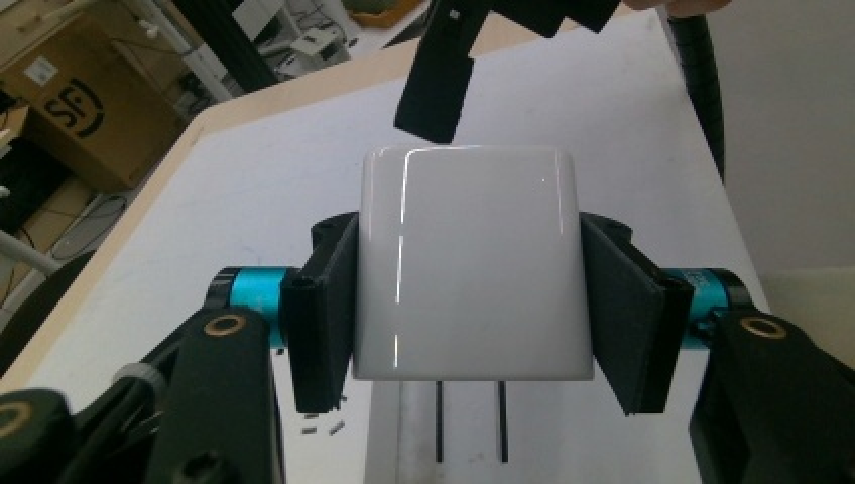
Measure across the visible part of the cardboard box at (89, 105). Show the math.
Physical span ≈ 57.9 cm
Endpoints: (43, 148), (132, 68)
Span in pixels = sqrt((132 - 43)^2 + (148 - 68)^2) = 120 px
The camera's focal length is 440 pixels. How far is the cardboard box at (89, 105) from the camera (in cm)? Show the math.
Depth = focal length * physical span / span in pixels = 440 * 57.9 / 120 = 212.3 cm
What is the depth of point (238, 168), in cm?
44.7
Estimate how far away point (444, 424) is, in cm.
20.6
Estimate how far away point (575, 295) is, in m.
0.085
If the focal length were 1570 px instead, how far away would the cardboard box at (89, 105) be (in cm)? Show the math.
Depth = focal length * physical span / span in pixels = 1570 * 57.9 / 120 = 757.5 cm
